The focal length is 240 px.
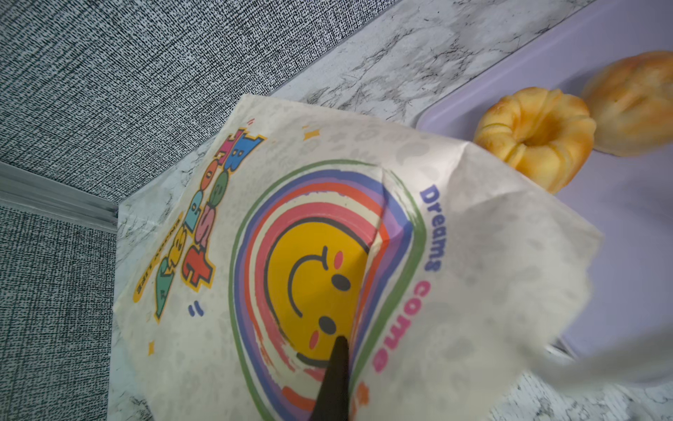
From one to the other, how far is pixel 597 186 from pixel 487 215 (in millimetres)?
217

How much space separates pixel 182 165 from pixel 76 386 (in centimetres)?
33.9

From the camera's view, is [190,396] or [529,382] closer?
[190,396]

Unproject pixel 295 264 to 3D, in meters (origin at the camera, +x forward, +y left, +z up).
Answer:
(0.102, 0.020, -0.020)

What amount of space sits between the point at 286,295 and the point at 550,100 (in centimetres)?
24.5

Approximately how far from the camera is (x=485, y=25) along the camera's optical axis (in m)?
0.29

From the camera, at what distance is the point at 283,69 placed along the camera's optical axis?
1.316 ft

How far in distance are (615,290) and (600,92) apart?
0.473ft

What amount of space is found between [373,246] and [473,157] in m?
0.04

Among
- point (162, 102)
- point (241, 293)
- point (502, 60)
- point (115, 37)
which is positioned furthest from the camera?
point (162, 102)

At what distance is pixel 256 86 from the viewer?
413 millimetres

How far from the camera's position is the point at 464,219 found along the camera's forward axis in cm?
7.2

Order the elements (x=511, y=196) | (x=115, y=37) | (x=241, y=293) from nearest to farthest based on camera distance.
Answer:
(x=511, y=196) → (x=241, y=293) → (x=115, y=37)

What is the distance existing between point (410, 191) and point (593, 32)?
1.086 ft

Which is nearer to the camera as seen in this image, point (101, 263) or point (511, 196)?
point (511, 196)

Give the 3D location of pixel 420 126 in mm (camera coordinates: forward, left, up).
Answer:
(266, -89, 93)

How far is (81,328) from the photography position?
372 millimetres

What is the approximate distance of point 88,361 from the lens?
1.179 ft

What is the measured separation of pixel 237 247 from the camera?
125 millimetres

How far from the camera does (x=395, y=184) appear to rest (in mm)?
89

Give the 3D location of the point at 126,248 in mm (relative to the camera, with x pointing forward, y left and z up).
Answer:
(394, 363, -54)

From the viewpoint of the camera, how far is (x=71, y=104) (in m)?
0.34
